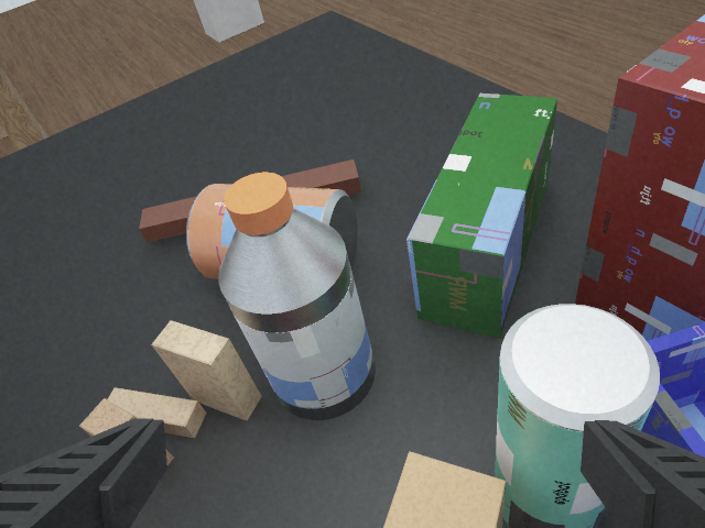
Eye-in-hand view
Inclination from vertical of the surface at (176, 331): 90 degrees
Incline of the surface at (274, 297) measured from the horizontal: 55 degrees
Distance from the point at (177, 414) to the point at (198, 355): 59 mm
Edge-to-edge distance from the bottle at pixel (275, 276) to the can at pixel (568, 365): 91 mm
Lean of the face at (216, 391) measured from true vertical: 0 degrees
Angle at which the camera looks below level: 46 degrees
